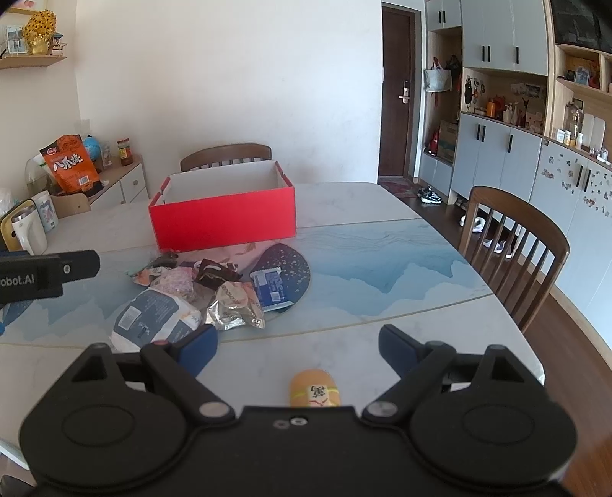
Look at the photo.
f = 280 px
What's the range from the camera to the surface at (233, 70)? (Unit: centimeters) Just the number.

112.3

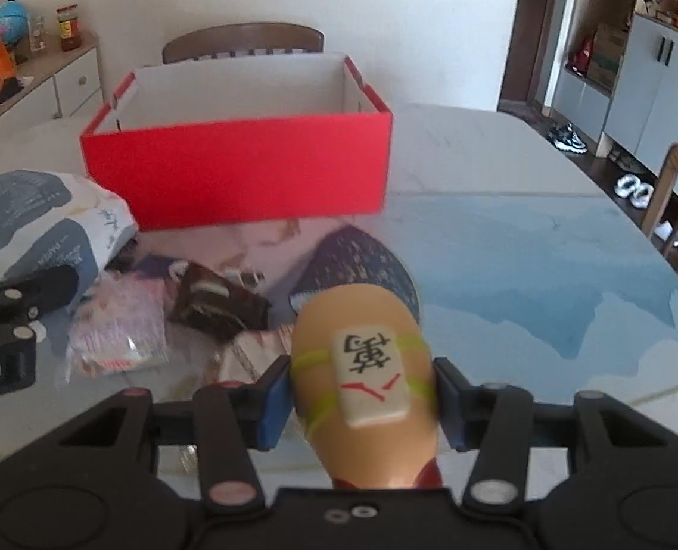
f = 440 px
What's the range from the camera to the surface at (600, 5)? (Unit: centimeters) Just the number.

221.2

